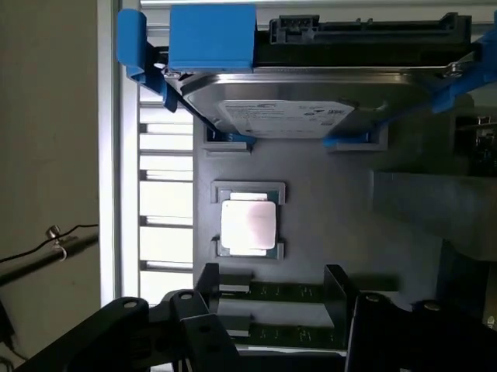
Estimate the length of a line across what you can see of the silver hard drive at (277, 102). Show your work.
Real span ≈ 9.4 cm
Edges: (188, 103), (422, 102)
Span in pixels = √((422 - 188)² + (103 - 102)²) = 234 px
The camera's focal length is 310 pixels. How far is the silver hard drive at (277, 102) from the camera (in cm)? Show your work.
Depth = focal length × real span / span in pixels = 310 × 9.4 / 234 = 12.5 cm
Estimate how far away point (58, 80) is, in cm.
115.5
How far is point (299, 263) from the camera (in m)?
0.250
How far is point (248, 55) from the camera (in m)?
0.089
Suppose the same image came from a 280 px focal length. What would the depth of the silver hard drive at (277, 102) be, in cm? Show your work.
Depth = focal length × real span / span in pixels = 280 × 9.4 / 234 = 11.2 cm
